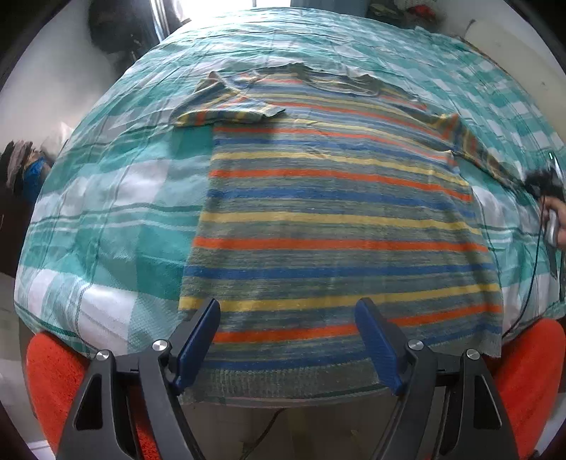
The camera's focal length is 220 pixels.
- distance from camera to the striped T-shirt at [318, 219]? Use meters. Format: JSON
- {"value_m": 0.203}
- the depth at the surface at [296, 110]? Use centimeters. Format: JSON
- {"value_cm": 28.3}
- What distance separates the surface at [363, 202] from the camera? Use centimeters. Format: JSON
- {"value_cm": 21.3}
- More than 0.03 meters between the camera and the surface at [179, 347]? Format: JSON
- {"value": true}
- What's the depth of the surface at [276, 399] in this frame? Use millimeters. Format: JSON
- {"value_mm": 149}
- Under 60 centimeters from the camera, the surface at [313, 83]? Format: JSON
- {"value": true}
